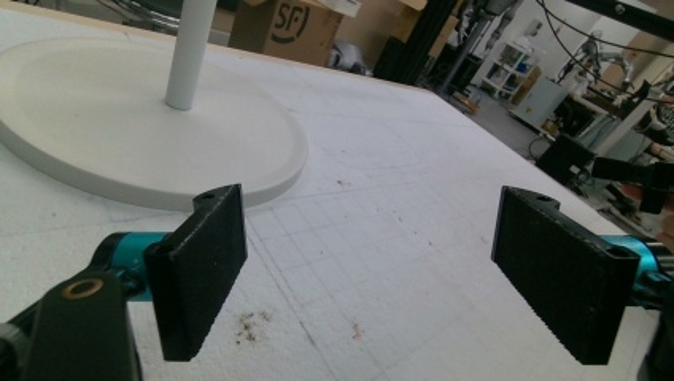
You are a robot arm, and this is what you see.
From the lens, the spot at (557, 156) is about 112 inches away.
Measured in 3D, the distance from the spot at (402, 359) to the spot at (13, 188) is 8 inches.
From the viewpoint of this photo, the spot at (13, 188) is 6 inches away.
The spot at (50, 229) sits 6 inches from the camera.
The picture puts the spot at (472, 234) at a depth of 13 inches.
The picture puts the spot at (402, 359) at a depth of 7 inches.
